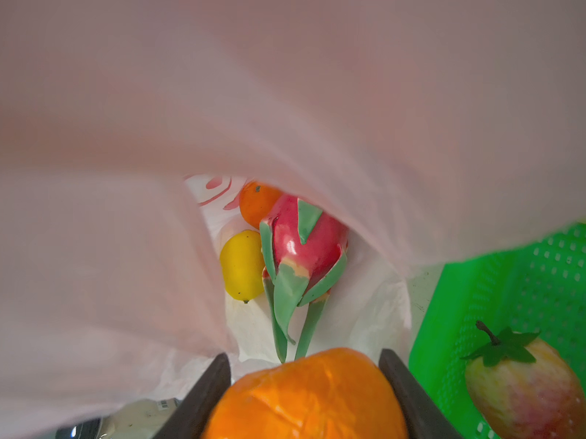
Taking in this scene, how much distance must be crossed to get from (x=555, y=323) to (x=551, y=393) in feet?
0.249

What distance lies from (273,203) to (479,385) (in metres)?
0.227

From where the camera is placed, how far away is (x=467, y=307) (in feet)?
0.471

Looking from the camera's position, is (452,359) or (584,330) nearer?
(452,359)

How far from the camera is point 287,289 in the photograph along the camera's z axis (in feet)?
0.757

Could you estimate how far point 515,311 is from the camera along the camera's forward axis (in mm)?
195

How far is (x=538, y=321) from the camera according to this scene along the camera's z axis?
18.5 centimetres

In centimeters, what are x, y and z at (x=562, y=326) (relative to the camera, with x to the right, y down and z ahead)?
(20.3, 7.6, 17.7)

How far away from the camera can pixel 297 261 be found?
0.230 metres

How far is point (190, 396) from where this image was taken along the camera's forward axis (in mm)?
66

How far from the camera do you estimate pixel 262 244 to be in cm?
24.9

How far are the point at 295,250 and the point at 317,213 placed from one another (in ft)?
0.127

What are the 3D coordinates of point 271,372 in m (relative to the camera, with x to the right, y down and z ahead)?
(-0.006, 0.040, 0.065)

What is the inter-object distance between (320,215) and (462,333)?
0.134 meters

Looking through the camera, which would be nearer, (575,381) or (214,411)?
(214,411)

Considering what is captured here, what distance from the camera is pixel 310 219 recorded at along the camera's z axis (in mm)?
227

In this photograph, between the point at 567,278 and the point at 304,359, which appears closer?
the point at 304,359

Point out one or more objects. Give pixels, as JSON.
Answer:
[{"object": "orange", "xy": [304, 399]}]
